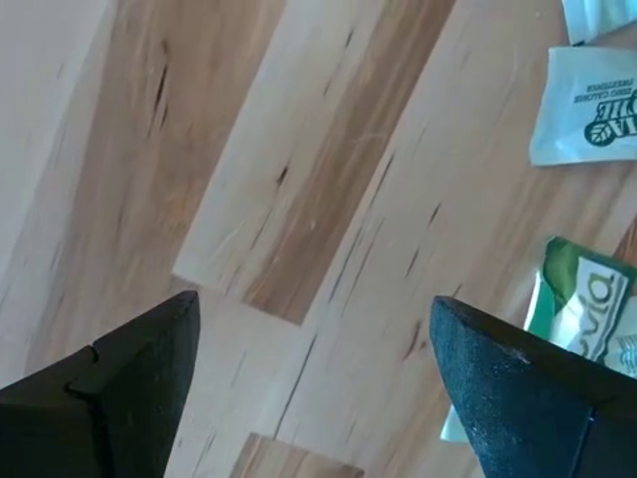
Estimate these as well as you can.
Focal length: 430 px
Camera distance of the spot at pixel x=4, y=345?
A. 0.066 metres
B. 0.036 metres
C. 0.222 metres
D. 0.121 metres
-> D
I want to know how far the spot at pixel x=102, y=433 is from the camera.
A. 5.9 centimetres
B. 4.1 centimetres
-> A
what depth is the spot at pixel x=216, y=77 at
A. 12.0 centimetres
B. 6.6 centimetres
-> A
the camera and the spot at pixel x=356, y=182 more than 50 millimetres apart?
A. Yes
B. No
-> A
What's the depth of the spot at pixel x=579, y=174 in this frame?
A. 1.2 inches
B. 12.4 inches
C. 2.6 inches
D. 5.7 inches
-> D
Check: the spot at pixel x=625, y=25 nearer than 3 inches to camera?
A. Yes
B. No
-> B
